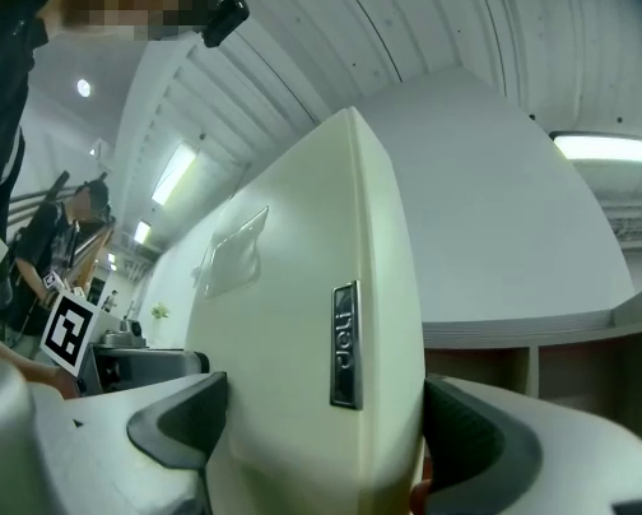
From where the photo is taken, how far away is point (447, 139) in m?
0.583

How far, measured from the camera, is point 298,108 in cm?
137.3

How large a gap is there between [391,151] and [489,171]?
1.289 feet

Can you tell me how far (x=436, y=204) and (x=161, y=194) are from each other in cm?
265.6

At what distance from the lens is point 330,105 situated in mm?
1298

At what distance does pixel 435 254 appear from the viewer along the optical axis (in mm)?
439

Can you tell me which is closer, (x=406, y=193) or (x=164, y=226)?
(x=406, y=193)

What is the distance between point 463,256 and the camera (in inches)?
15.47

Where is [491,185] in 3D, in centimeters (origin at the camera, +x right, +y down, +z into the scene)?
(46.5, -20.9, 41.7)

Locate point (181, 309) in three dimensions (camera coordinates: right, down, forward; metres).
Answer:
(-1.023, 0.360, 1.194)

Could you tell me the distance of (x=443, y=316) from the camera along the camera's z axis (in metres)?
0.365

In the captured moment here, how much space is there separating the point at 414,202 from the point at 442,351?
1.396 feet

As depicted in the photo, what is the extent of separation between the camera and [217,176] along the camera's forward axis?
203.1cm

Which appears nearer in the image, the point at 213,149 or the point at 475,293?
the point at 475,293

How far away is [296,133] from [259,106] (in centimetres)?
38.8

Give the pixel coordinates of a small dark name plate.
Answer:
(345, 343)

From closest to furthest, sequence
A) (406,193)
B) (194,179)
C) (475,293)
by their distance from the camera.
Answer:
(475,293) < (406,193) < (194,179)

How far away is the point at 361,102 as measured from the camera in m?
1.179
